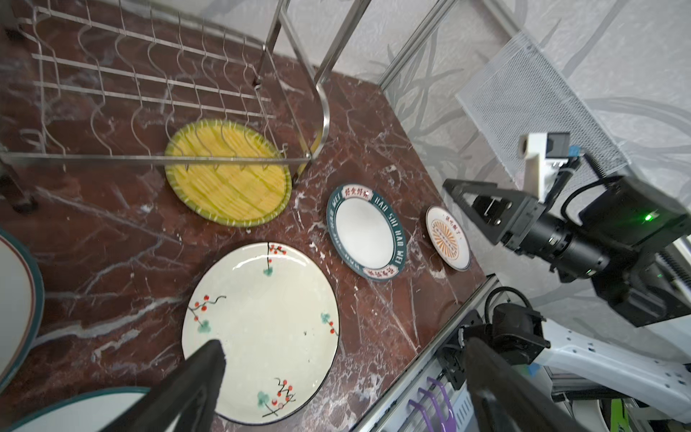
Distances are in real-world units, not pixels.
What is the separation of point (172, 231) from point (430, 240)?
555 mm

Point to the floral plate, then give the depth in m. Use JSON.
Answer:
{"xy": [261, 329], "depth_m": 0.310}

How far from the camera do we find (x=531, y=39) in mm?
582

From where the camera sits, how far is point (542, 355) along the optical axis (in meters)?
0.401

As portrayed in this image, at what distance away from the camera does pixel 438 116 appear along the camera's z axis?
0.808 meters

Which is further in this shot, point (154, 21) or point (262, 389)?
point (154, 21)

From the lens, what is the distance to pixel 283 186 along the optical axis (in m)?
0.415

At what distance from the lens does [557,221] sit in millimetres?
313

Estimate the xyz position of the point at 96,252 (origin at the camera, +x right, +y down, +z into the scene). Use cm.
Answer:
(-26.4, 3.8, 25.8)

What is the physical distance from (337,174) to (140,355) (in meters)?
0.413

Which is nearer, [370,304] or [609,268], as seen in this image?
[609,268]

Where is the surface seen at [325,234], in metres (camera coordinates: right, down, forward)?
(-0.034, 0.033, 0.447)

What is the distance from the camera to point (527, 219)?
11.31 inches

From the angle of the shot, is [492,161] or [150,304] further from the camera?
[492,161]

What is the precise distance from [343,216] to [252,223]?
0.188 m

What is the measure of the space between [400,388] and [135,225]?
435 millimetres

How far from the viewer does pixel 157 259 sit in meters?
0.286

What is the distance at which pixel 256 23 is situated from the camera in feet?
1.845
